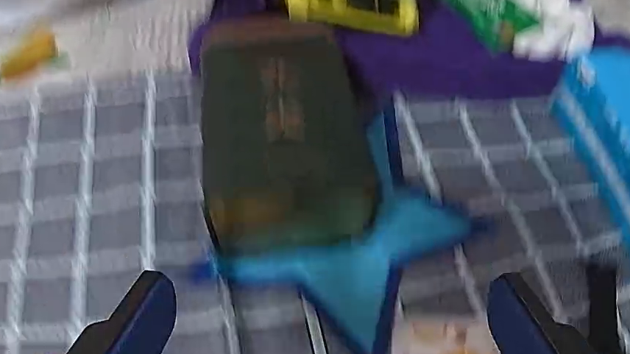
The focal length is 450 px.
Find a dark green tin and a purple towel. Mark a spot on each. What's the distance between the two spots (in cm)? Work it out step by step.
Dark green tin: at (282, 124), depth ~ 21.0 cm
Purple towel: at (413, 64), depth ~ 28.9 cm
Difference across the image ~ 8.9 cm
Depth difference = 28.9 - 21.0 = 7.9 cm
Distance = sqrt(difference across the image**2 + depth difference**2) = sqrt(8.9**2 + 7.9**2) = 11.9 cm
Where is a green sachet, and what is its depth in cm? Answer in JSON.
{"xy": [474, 4], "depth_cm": 36.4}
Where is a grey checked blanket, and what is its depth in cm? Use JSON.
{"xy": [45, 199], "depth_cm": 23.8}
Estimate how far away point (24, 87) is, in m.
0.305
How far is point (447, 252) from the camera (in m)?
0.239
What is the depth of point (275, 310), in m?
0.214
